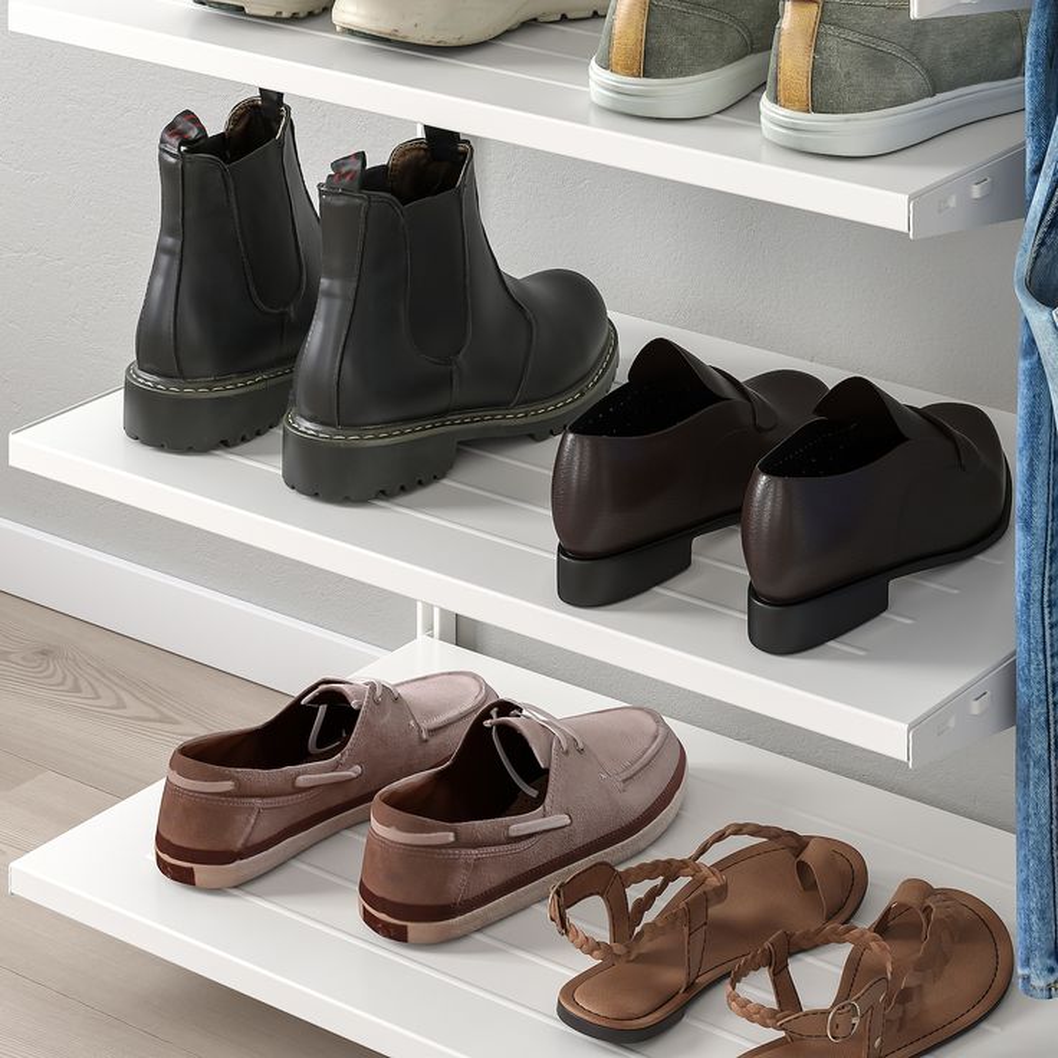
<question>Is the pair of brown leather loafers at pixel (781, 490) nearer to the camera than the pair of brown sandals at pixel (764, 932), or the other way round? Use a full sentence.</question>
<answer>The pair of brown sandals at pixel (764, 932) and the pair of brown leather loafers at pixel (781, 490) differ in depth, and the closer of them is the pair of brown leather loafers.</answer>
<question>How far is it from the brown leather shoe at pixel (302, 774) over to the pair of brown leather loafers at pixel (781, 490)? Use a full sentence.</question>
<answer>The Euclidean distance from the brown leather shoe at pixel (302, 774) to the pair of brown leather loafers at pixel (781, 490) measures 0.45 m.</answer>
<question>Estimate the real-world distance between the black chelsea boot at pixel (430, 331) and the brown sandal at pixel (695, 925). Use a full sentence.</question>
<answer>The distance from the black chelsea boot at pixel (430, 331) to the brown sandal at pixel (695, 925) is 0.37 m.</answer>
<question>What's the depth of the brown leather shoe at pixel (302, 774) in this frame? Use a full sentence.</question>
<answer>The camera sees the brown leather shoe at pixel (302, 774) at a depth of 1.74 m.</answer>
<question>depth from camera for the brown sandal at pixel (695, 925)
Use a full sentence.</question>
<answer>In this image, the depth of the brown sandal at pixel (695, 925) is roughly 1.63 m.</answer>
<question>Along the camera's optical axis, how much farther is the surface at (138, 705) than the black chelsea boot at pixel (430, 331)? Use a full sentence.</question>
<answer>Along the optical axis, the surface at (138, 705) is offset behind the black chelsea boot at pixel (430, 331) by 0.61 m.</answer>
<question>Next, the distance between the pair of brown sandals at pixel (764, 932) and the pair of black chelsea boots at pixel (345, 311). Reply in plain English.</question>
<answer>Straight-line distance, the pair of brown sandals at pixel (764, 932) to the pair of black chelsea boots at pixel (345, 311): 0.45 m.</answer>
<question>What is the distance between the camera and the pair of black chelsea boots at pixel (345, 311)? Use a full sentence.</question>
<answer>In camera coordinates, the pair of black chelsea boots at pixel (345, 311) has a depth of 1.56 m.</answer>
